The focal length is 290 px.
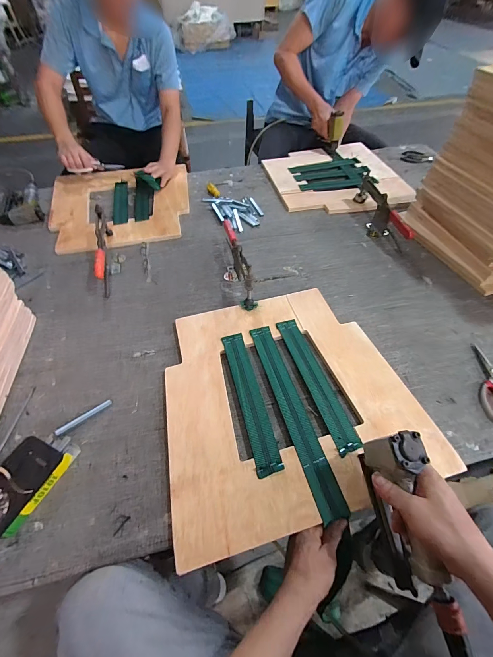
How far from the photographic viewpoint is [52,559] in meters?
0.432

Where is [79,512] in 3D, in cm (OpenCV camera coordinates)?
(-26.6, 29.4, 46.9)

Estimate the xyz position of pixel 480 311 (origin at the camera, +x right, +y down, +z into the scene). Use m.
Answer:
(0.581, -0.042, 0.729)

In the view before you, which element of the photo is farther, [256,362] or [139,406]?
[256,362]

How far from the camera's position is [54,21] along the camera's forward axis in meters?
1.000

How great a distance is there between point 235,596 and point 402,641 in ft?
1.618

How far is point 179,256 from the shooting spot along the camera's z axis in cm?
86.7

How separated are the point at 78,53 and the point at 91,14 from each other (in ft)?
0.411

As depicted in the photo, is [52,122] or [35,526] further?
[52,122]

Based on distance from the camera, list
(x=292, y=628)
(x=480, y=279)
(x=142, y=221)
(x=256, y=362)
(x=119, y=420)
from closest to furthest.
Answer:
1. (x=292, y=628)
2. (x=119, y=420)
3. (x=256, y=362)
4. (x=480, y=279)
5. (x=142, y=221)

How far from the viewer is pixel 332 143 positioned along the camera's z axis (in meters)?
1.181

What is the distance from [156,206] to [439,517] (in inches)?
41.62

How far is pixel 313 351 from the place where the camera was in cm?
64.7

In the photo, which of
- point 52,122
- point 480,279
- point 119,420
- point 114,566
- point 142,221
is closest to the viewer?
point 114,566

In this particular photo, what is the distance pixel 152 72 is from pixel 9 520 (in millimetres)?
1442

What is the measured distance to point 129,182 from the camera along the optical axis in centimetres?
108.7

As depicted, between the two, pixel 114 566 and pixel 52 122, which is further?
pixel 52 122

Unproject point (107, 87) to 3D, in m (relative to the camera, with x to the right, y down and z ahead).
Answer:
(-0.552, -0.956, 1.167)

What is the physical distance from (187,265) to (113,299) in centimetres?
22.1

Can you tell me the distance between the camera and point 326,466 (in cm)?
50.0

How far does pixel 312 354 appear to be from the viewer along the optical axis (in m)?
0.640

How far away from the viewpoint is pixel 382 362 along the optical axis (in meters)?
0.621

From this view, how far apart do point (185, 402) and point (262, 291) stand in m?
0.360
